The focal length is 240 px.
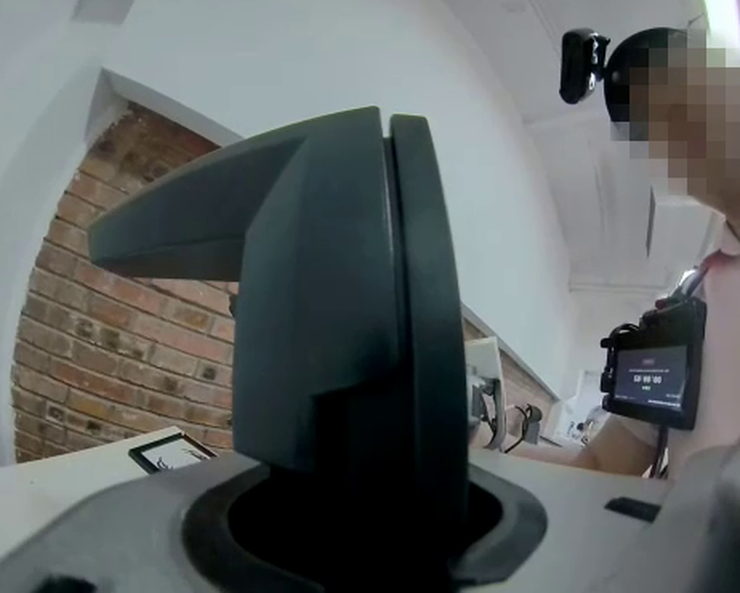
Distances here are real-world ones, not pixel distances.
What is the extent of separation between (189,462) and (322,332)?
53.1 centimetres

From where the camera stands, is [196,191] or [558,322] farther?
[558,322]

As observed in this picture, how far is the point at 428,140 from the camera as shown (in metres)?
0.089

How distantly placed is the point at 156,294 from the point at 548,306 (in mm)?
2656

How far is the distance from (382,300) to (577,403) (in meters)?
4.588

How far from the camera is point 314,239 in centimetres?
8.3

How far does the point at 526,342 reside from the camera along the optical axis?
157.9cm

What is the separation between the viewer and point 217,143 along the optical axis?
0.464m

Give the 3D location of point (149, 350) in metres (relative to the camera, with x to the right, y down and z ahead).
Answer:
(-0.524, 0.119, 0.439)

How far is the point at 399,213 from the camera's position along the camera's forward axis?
8.1 cm

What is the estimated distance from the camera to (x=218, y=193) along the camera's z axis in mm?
98

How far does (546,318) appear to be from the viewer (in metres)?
1.959

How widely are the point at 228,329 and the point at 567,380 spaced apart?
437.1 centimetres

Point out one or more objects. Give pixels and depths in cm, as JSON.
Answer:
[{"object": "telephone", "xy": [330, 313], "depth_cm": 7.6}]

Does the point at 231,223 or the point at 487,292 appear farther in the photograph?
the point at 487,292

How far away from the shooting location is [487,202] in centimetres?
110.6

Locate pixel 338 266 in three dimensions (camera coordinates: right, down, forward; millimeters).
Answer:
(-10, -10, 78)
